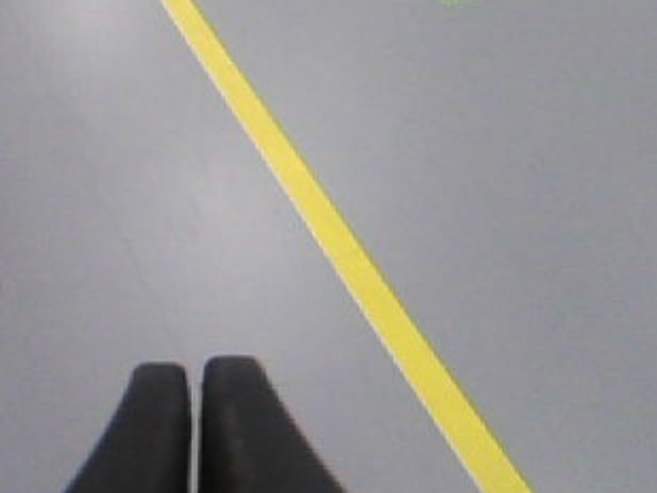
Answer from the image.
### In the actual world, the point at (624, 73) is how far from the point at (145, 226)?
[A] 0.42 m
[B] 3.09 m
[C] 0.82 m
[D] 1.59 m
[C]

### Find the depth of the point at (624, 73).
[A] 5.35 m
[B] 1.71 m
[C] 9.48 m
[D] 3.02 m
[B]

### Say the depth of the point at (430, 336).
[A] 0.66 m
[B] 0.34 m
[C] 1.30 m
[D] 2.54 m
[C]

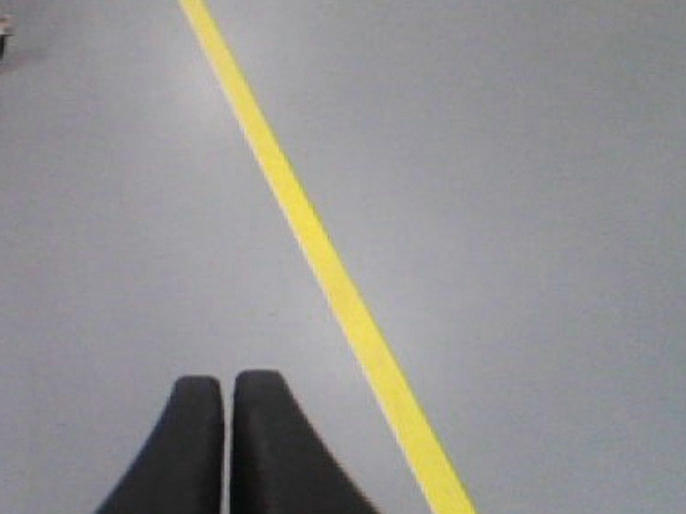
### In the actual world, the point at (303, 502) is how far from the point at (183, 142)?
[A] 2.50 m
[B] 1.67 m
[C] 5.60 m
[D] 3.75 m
[B]

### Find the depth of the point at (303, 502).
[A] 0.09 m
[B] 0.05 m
[A]

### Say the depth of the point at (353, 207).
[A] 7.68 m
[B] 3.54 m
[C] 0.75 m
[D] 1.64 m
[D]

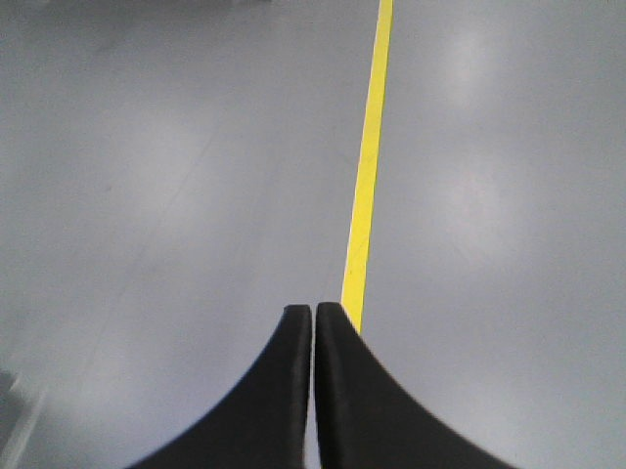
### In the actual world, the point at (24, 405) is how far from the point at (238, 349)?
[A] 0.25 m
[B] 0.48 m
[B]

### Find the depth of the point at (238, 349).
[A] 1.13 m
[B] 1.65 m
[A]

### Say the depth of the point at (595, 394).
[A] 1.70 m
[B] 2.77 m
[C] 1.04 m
[C]

